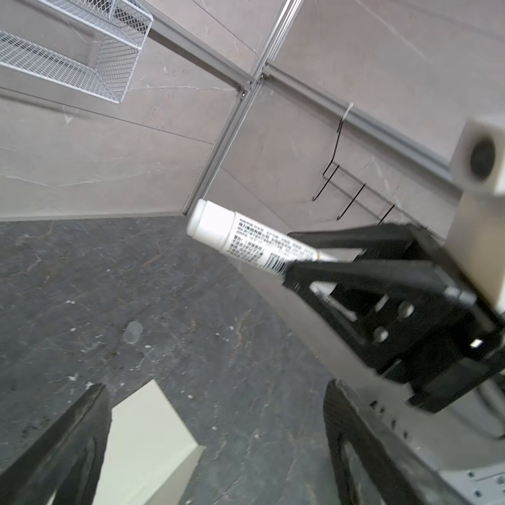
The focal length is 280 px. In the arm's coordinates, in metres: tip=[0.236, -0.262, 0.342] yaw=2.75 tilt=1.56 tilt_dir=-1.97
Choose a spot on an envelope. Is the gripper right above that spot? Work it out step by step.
Envelope: pixel (142, 432)
Going straight down, the gripper lands: below the image
Offset right in the image: about 0.055 m
Offset up in the image: about 0.168 m
Image right, in the arm's axes = (cos(yaw), sin(yaw)) = (cos(2.75), sin(2.75)) = (-0.924, 0.382)
Image up, in the arm's axes = (-sin(yaw), cos(yaw)) = (-0.382, -0.924)
Move = offset right * image right + offset up * image up = 0.055 * (-0.924, 0.382) + 0.168 * (-0.382, -0.924) = (-0.115, -0.134) m
Target = tip + move = (0.236, -0.262) + (-0.115, -0.134) = (0.121, -0.396) m
Length of the move = sqrt((-0.115)^2 + (-0.134)^2) = 0.177 m
Lined up (within 0.02 m)? 0.177 >= 0.02, so no
